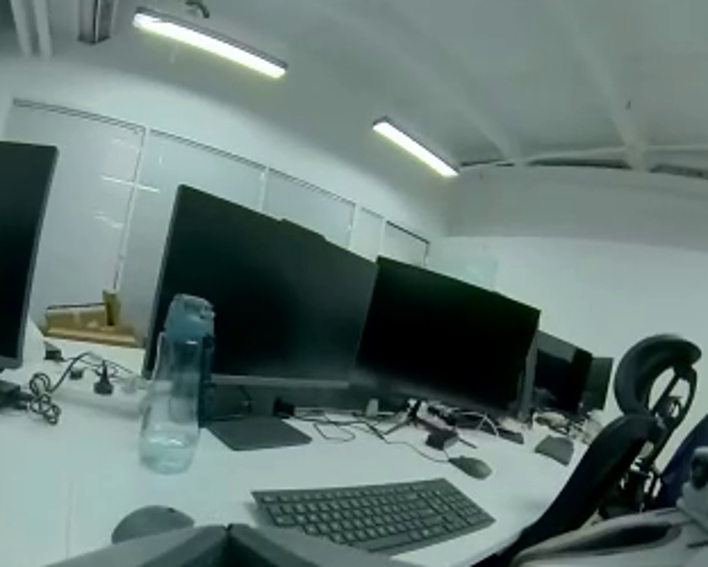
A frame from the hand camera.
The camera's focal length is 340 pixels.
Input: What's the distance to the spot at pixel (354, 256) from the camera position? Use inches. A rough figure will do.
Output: About 33 inches
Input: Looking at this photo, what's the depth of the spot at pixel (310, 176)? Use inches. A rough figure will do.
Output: About 142 inches
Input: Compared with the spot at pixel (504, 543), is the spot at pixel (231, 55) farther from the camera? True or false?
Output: True
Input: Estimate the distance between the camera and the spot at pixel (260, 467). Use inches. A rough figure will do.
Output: About 20 inches
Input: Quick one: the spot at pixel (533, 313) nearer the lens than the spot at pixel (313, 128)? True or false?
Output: True
